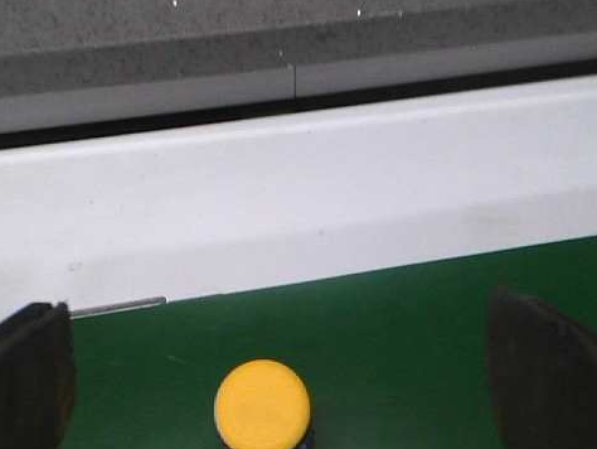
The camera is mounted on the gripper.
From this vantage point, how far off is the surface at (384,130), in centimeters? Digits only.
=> 50.9
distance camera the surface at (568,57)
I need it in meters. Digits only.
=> 0.529
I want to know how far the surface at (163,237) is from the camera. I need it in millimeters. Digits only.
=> 456
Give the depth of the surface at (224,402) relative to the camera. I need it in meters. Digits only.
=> 0.251
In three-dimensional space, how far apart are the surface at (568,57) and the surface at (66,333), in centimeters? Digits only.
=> 53.1
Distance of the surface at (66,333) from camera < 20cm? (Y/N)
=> Y
